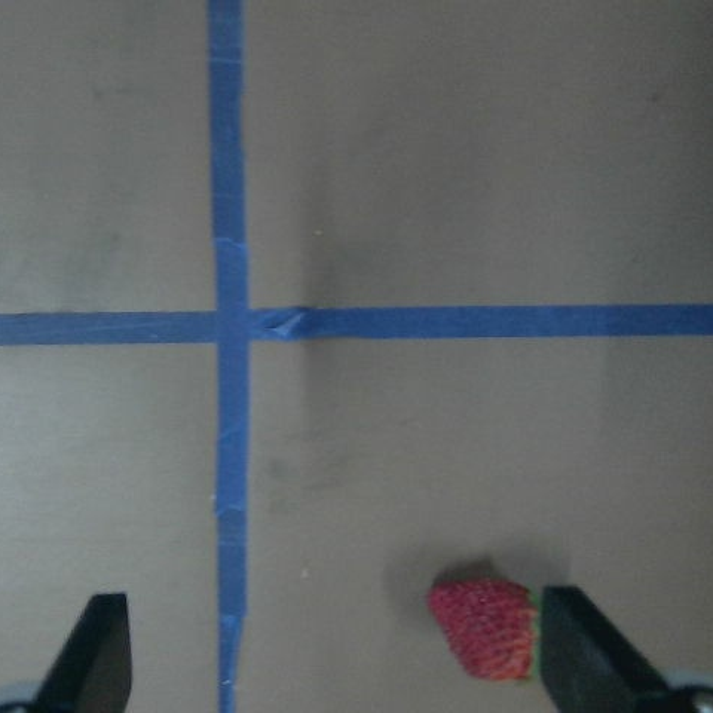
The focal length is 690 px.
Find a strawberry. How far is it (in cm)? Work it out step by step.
Position in the image: (486, 617)
Edges: (482, 580), (482, 678)
Span in pixels = 678 - 580 = 98 px
True span ≈ 2.9 cm
Distance = focal length · true span / span in pixels = 690 · 2.9 / 98 = 20.4 cm
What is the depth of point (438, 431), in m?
0.223
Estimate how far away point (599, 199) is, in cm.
20.7
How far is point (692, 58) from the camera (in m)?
0.198
